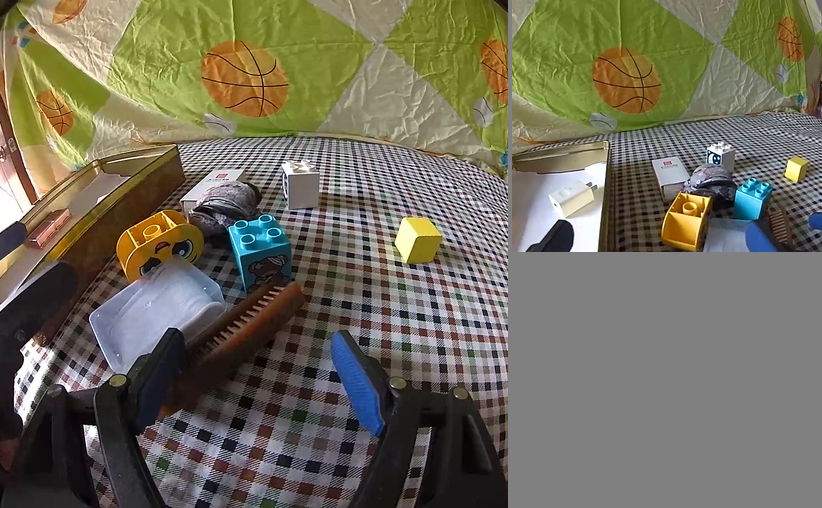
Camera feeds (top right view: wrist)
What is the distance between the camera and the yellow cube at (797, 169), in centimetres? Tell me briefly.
Somewhere near 25.8 cm.
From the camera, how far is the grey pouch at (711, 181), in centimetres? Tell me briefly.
Roughly 20.8 cm from the viewpoint.
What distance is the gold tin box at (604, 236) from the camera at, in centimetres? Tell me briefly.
13.2 cm or so.
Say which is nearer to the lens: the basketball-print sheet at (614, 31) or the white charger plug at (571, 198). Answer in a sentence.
That would be the white charger plug.
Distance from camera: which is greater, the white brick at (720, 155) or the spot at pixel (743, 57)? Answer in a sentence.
The spot at pixel (743, 57), it's more distant.
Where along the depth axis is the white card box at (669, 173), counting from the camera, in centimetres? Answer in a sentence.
The camera is 26.1 cm from the white card box at (669, 173).
